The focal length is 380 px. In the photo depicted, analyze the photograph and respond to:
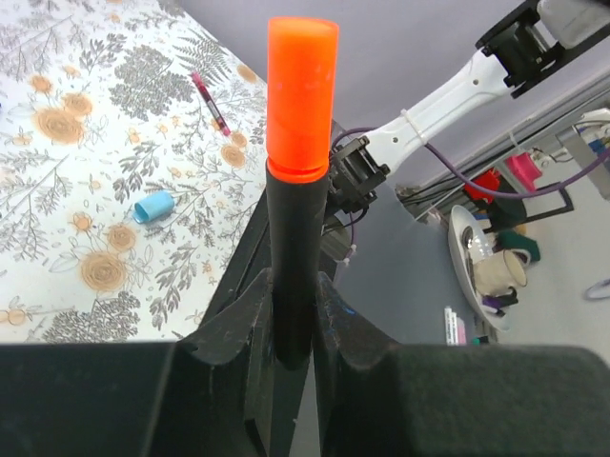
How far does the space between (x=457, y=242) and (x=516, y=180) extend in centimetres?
76.0

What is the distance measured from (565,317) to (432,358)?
2.683 meters

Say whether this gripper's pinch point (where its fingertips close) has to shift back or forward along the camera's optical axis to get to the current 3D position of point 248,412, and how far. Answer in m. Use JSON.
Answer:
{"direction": "back", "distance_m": 0.090}

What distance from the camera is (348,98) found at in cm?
74.8

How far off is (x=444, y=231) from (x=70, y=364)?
37.09 inches

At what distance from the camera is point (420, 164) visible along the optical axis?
0.806 meters

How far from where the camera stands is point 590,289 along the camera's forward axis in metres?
2.167

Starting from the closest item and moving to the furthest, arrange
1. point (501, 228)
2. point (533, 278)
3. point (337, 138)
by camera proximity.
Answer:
point (337, 138) < point (501, 228) < point (533, 278)

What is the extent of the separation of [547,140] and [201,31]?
0.656m

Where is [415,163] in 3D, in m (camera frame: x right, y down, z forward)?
(0.254, -0.149, 0.807)

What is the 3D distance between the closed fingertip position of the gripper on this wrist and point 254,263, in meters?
0.339

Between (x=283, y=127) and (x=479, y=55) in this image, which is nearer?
(x=283, y=127)

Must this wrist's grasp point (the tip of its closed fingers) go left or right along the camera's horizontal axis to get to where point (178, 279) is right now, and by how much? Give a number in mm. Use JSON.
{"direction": "left", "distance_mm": 126}

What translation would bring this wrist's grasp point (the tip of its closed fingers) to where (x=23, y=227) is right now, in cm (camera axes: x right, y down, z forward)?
(-24.2, -2.2, 17.8)

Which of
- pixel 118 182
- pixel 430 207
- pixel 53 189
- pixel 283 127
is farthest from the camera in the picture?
pixel 430 207

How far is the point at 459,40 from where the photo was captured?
633 mm

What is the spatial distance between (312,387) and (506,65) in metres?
0.454

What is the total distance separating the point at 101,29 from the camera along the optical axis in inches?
19.68

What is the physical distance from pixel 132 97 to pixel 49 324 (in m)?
0.304

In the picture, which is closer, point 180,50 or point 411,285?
point 180,50

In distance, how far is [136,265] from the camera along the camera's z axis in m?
0.378

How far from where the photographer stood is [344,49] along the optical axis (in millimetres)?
680

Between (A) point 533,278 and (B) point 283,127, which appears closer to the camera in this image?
(B) point 283,127

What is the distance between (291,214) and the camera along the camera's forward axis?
9.5 cm

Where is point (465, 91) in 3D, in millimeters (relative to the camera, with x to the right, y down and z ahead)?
(207, -173, 457)

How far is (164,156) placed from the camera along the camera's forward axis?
1.528 ft

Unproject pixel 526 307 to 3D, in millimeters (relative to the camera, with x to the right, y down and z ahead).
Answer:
(1473, 483, 2380)
